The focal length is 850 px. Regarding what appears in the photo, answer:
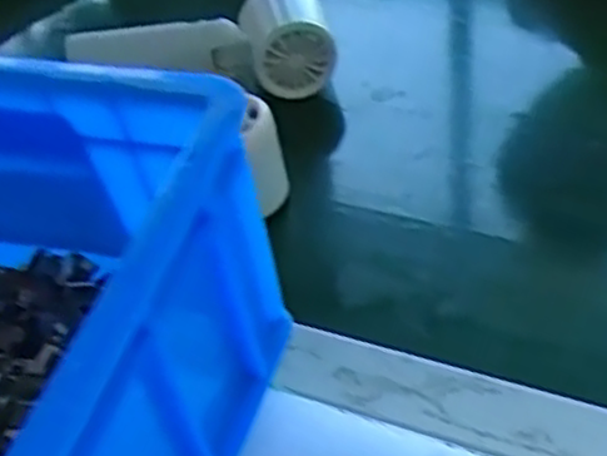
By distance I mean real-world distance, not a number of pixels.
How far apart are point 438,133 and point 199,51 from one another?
44.3cm

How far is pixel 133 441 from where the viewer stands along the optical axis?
0.258 m

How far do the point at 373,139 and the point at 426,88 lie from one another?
0.080 m

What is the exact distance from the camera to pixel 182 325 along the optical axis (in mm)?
279

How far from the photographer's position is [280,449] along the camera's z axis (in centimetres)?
33.5

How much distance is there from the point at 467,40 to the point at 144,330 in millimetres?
742

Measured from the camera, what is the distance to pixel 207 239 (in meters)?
0.287

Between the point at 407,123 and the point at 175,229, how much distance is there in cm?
71.2

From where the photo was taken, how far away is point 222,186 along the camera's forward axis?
0.293 meters

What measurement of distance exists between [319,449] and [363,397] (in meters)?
0.057

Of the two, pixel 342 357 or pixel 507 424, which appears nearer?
pixel 507 424

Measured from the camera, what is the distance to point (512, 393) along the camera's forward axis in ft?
1.218

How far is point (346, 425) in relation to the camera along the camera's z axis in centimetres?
33.7

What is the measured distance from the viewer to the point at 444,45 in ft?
3.040

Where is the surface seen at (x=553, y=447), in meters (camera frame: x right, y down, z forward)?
(0.107, 0.094, 0.353)

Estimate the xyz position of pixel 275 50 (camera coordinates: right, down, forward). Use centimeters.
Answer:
(-1.7, -10.8, 54.7)

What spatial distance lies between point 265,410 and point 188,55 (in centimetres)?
27.7

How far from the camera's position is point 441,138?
94.6cm

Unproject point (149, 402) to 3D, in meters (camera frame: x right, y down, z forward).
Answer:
(-0.049, 0.056, 0.267)
